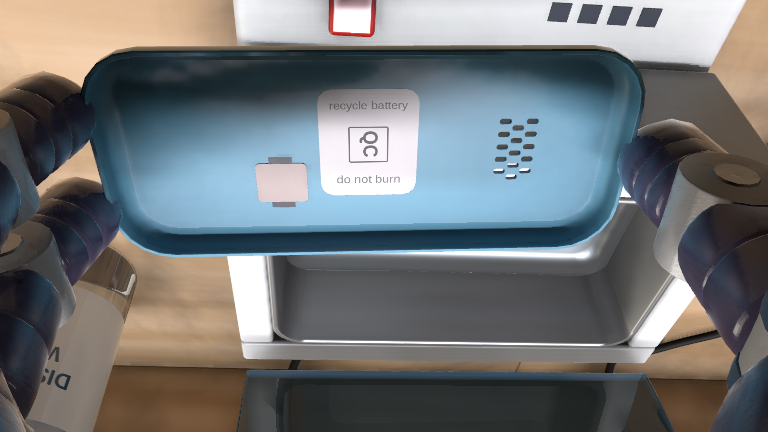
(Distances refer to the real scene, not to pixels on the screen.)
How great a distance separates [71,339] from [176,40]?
0.541 feet

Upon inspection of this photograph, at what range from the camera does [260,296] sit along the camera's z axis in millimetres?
235

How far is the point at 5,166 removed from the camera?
0.09 m

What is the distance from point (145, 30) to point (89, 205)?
0.562ft

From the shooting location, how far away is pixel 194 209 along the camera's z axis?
0.14 metres

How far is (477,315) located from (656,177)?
0.17 metres

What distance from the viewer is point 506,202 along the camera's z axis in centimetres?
14.1

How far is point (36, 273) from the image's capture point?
0.344 feet

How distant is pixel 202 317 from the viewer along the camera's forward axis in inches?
16.83

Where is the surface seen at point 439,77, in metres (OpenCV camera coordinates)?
(0.011, -0.028, 0.123)

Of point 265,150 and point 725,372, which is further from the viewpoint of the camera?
point 725,372

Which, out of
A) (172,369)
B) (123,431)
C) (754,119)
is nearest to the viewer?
(754,119)

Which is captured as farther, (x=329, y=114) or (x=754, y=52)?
(x=754, y=52)

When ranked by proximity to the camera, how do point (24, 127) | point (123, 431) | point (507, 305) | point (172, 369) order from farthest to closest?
point (172, 369), point (123, 431), point (507, 305), point (24, 127)

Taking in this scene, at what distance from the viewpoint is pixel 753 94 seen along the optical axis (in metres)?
0.30

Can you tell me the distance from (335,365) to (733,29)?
0.35m

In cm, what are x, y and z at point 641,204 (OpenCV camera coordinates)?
(5.1, -0.2, 12.2)

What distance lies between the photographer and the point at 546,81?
0.12 metres

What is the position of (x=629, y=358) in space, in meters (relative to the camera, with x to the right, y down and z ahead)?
(0.112, 0.065, 0.279)

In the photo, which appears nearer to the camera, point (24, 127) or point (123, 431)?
point (24, 127)

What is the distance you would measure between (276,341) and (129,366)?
0.862 ft

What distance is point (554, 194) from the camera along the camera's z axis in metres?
0.14

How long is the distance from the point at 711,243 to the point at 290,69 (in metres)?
0.08
